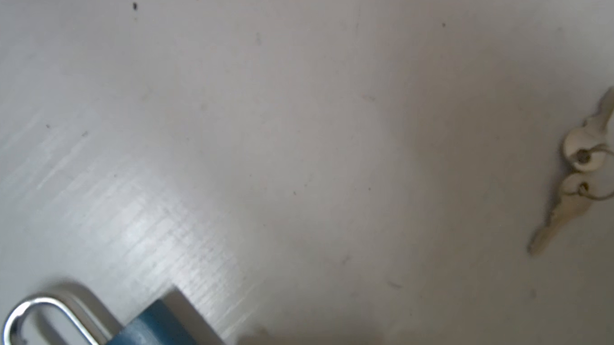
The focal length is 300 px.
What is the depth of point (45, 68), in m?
0.09
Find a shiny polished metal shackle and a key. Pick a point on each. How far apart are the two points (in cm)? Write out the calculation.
Shiny polished metal shackle: pixel (58, 298), depth ≈ 9.2 cm
Key: pixel (571, 205), depth ≈ 10.3 cm
Difference across the image ≈ 16.8 cm
Depth difference = 10.3 − 9.2 = 1.1 cm
Distance = √(difference across the image² + depth difference²) = √(16.8² + 1.1²) = 16.8 cm
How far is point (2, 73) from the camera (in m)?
0.09
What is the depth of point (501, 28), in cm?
10.1
